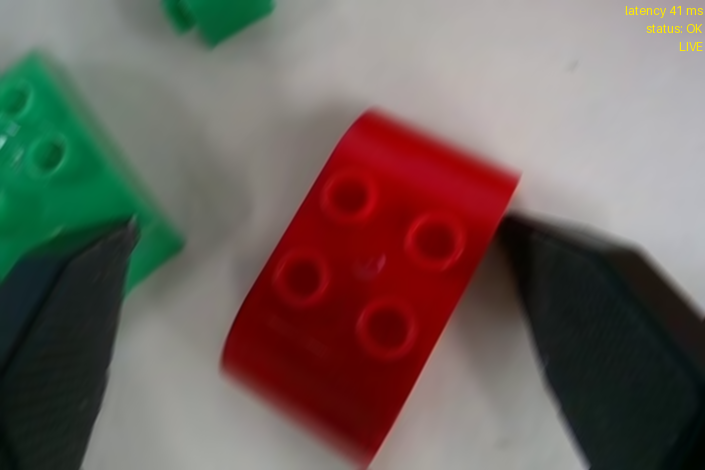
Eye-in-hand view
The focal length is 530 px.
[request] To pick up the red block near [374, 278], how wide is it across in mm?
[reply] To grasp the red block near [374, 278], the gripper must open about 30 millimetres.
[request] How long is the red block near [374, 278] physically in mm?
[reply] At its longest, the red block near [374, 278] measures roughly 55 millimetres.
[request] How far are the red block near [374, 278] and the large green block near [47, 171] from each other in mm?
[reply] The red block near [374, 278] and the large green block near [47, 171] are 67 millimetres apart.
